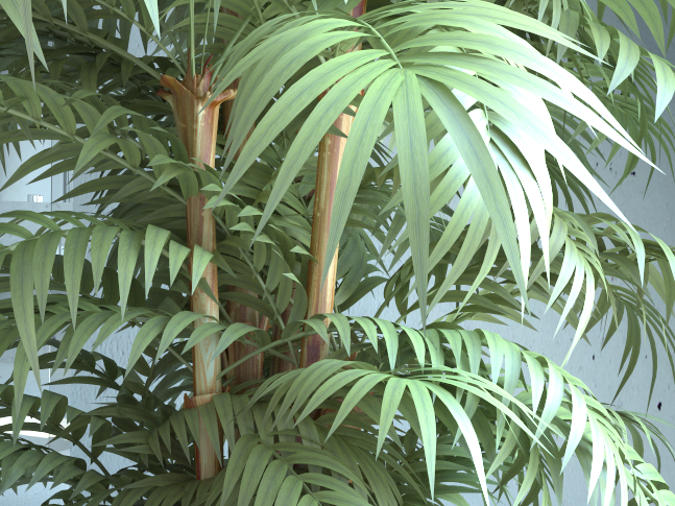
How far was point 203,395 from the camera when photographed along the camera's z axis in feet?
2.44

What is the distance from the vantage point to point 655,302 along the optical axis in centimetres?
193

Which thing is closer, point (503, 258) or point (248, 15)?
point (248, 15)

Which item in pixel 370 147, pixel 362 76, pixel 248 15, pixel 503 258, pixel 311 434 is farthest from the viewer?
pixel 503 258

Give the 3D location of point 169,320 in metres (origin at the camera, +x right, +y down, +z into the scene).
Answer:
(-0.13, 0.05, 0.72)

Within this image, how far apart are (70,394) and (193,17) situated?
4.29ft

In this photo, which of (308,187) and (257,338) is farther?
(308,187)

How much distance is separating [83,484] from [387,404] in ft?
1.12

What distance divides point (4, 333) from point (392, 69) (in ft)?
1.42

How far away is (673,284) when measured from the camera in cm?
85

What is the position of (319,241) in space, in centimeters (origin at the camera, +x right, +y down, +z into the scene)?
(-1, -1, 75)

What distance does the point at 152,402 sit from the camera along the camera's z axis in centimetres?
85

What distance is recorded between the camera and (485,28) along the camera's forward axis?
0.38 meters

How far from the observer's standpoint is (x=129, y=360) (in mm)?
682

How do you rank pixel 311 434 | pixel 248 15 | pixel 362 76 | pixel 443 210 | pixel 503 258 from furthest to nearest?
pixel 443 210, pixel 503 258, pixel 248 15, pixel 311 434, pixel 362 76

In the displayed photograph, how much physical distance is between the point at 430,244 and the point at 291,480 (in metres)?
0.26

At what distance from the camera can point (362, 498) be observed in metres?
0.65

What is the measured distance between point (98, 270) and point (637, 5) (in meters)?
0.49

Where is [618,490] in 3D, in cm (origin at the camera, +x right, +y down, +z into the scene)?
(58, 50, 194)

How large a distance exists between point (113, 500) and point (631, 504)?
0.46 m

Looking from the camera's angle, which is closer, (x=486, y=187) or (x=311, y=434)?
(x=486, y=187)

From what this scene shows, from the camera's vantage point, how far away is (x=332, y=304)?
0.76m

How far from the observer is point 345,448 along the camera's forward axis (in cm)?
70
